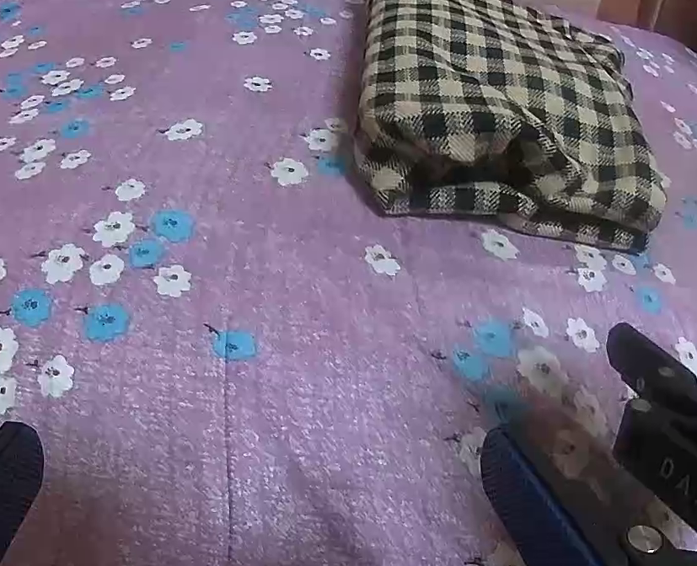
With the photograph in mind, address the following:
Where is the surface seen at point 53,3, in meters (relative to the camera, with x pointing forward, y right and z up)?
(0.468, -0.331, 0.331)

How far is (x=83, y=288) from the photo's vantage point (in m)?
0.227

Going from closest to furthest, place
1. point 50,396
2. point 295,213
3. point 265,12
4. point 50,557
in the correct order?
point 50,557, point 50,396, point 295,213, point 265,12

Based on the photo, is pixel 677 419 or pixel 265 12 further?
pixel 265 12

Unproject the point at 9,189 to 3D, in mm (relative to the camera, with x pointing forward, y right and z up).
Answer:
(269, -208, 59)

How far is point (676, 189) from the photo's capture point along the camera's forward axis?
0.372 metres

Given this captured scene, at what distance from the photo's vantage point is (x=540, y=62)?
33.1 centimetres

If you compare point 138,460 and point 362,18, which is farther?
point 362,18

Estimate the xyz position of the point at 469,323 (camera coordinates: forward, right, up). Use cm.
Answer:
(24.7, 5.9, -2.0)

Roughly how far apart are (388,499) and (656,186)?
247 mm

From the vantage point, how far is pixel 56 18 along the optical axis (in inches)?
17.59

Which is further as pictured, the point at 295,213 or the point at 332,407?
the point at 295,213

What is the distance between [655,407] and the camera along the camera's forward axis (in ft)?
0.444

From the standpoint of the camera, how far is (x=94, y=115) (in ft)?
1.084

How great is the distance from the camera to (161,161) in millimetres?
302

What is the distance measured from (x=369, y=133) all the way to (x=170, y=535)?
229mm

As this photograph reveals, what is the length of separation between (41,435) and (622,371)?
0.230 m

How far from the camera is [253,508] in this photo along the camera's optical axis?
179 millimetres

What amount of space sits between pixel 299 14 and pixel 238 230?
33.5 cm

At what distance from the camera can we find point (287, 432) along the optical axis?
198 mm

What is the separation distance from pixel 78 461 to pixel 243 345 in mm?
86

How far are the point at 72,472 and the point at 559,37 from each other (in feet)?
1.508

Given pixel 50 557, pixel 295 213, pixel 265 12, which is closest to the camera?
pixel 50 557
